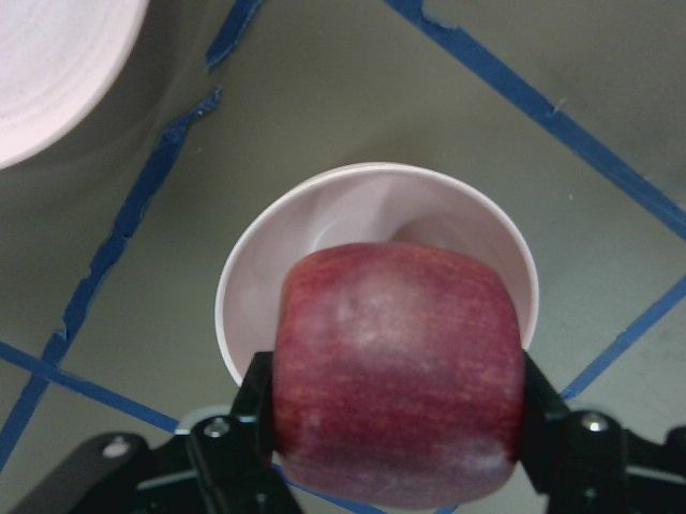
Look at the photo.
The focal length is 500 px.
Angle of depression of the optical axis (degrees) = 65
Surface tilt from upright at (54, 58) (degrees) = 75
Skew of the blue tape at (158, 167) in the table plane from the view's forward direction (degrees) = 41
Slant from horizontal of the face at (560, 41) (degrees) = 0
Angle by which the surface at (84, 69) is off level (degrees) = 50
